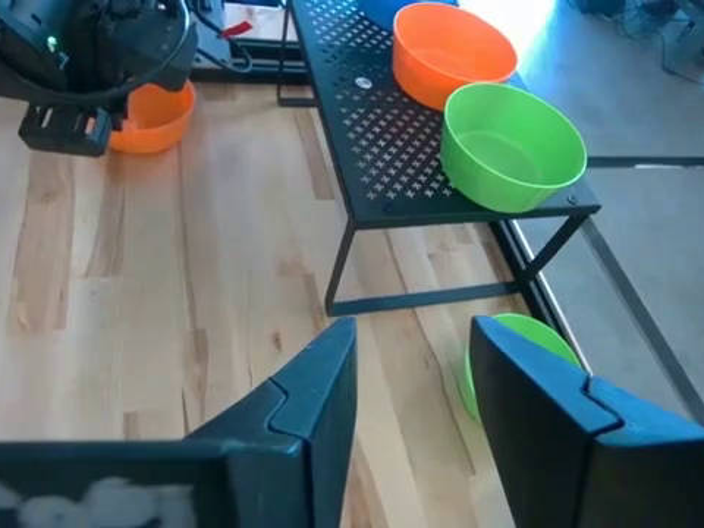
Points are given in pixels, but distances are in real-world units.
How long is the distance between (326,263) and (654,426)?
0.447m

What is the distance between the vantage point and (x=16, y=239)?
449mm

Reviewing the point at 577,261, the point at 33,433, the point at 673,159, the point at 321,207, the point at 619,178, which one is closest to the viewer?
the point at 33,433

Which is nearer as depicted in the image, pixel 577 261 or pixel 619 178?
pixel 577 261

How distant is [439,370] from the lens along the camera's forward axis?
1.507 feet

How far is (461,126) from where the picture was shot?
1.339 feet

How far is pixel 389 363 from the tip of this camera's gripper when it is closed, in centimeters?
35.3

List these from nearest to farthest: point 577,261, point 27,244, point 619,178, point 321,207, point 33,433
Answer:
point 33,433 → point 27,244 → point 321,207 → point 577,261 → point 619,178

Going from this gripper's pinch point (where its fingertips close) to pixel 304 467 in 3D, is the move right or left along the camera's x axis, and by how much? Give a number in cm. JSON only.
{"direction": "left", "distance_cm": 2.2}

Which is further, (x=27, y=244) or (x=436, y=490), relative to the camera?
(x=27, y=244)

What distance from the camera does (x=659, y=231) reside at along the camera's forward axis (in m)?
1.964

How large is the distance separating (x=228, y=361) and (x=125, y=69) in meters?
0.249

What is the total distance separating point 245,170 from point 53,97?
9.57 inches

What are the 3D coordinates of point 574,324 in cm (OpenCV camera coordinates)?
(75.5, 20.6, 157.4)

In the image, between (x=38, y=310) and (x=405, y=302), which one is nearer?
(x=38, y=310)

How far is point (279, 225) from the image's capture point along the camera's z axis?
0.517 metres

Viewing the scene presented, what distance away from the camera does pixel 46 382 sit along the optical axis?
387 millimetres

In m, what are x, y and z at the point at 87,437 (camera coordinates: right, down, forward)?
(-0.199, 0.131, 0.371)

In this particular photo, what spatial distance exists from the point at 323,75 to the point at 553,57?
2.720 m

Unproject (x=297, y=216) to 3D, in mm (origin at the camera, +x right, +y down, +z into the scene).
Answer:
(-59, -52, 528)

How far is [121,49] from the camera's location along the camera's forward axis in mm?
361

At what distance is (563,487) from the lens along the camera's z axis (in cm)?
6.6

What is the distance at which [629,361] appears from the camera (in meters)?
1.542

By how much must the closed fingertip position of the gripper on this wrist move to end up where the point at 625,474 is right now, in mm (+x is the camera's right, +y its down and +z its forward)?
(14, 6, -56)

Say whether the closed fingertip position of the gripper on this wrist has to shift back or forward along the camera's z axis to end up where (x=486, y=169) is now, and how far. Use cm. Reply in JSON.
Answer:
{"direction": "forward", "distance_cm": 22.4}

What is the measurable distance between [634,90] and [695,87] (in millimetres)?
563

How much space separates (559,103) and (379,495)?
2.458 m
